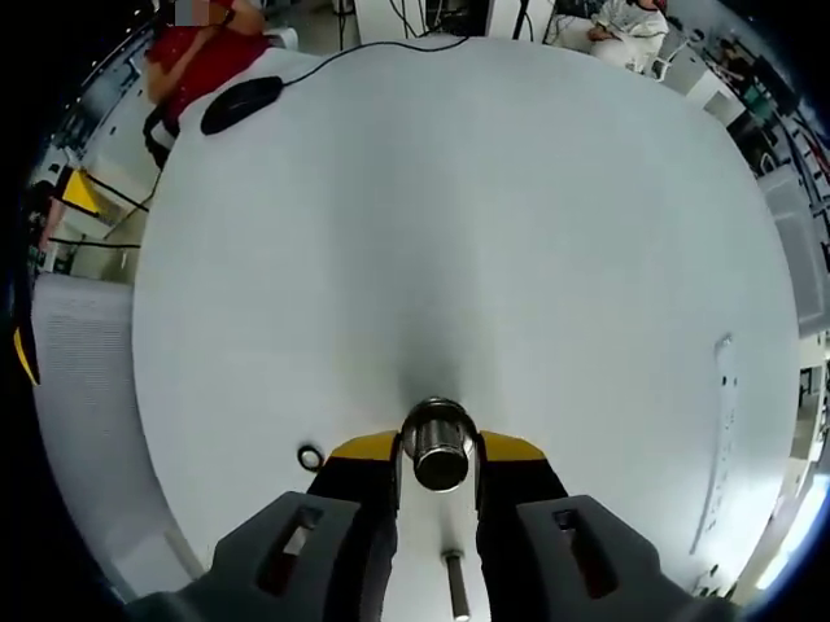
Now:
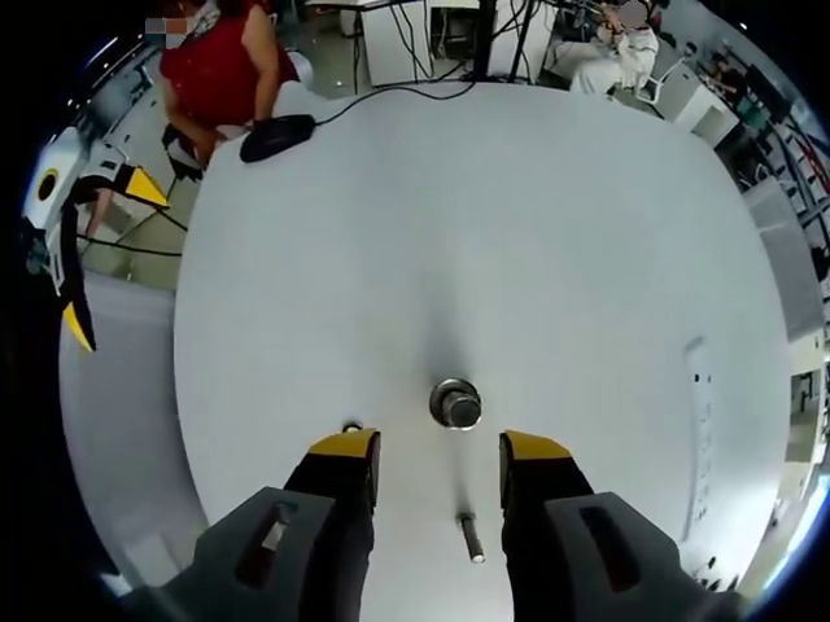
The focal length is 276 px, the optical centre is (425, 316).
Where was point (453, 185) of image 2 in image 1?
[443, 140]
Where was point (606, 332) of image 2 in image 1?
[635, 329]
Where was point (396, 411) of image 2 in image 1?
[365, 431]
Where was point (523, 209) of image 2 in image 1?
[533, 169]
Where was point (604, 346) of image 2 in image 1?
[633, 347]
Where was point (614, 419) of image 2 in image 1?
[637, 436]
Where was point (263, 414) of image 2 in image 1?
[218, 425]
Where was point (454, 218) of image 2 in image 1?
[444, 178]
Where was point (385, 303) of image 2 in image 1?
[351, 290]
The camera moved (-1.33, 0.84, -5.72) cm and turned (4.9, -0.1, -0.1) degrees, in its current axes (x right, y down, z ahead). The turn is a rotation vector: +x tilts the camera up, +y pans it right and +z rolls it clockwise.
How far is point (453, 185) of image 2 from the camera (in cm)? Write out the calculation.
Match in image 1: (443, 140)
Lens distortion: too large to triangulate
Estimated depth ≈ 25.1 cm
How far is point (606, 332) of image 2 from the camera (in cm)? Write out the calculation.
Match in image 1: (635, 329)
Lens distortion: too large to triangulate
Estimated depth ≈ 21.4 cm
